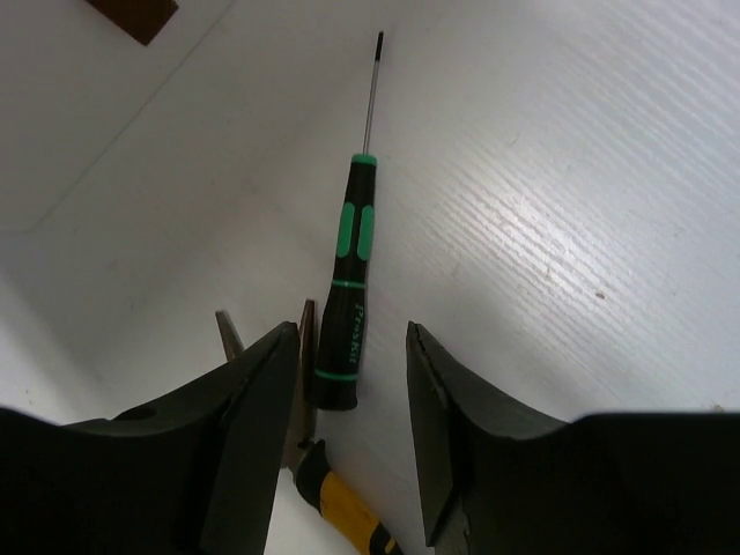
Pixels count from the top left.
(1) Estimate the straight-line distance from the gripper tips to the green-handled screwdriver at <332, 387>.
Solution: 0.032 m.
